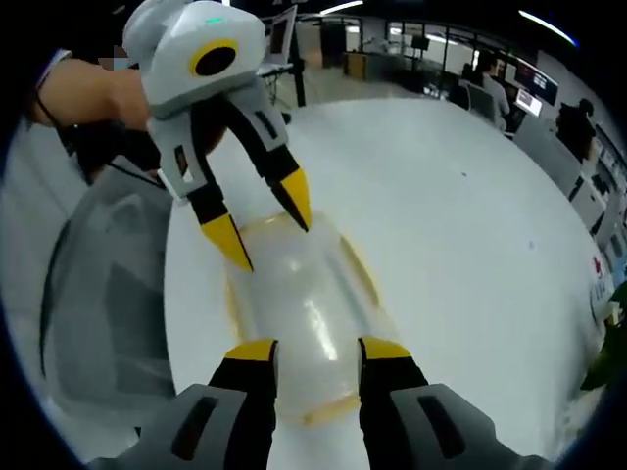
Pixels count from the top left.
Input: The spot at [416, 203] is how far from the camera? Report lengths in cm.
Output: 30.1 cm
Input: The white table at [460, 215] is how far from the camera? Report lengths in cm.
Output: 28.1 cm
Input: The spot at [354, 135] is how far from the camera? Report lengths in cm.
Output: 44.0 cm
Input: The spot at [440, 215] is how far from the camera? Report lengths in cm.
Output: 28.3 cm
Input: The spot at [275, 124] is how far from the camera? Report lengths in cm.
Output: 13.6 cm
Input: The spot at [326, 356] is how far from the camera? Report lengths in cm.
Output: 18.7 cm
